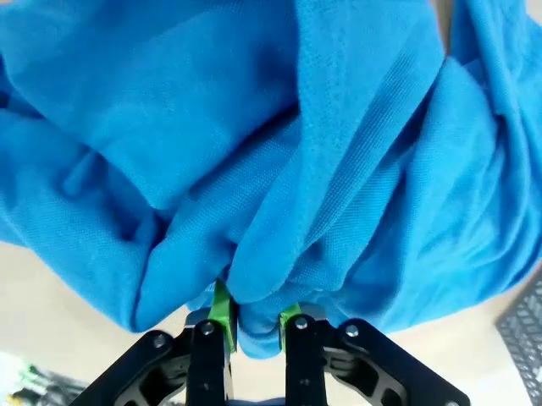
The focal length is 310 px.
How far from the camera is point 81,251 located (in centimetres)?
11.2

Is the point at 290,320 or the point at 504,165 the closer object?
the point at 290,320

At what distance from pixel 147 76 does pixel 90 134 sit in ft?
0.113

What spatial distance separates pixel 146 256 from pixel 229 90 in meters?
0.075

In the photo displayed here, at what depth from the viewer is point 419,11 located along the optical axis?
9.2cm

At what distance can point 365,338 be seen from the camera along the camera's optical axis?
0.327ft

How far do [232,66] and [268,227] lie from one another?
0.198 feet

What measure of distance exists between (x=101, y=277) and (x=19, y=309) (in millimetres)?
159

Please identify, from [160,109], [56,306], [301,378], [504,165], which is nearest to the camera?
[301,378]

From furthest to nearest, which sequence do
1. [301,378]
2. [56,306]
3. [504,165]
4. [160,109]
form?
[56,306]
[504,165]
[160,109]
[301,378]

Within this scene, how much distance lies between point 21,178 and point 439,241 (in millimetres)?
206

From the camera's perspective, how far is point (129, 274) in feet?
0.387

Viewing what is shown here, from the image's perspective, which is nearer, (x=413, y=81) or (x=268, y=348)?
(x=413, y=81)

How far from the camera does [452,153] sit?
0.116 m

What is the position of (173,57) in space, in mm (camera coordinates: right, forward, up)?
(-36, 100, 58)

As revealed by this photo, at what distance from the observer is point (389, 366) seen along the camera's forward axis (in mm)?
87

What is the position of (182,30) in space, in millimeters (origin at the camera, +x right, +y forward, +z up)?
(-33, 96, 67)

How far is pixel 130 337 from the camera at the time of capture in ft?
0.675

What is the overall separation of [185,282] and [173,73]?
0.270 feet

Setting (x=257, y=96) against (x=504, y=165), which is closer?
(x=257, y=96)

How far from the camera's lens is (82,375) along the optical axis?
0.241 metres

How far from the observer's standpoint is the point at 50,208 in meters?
0.107

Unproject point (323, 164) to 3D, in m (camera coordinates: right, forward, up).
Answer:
(0.017, 0.095, 0.015)
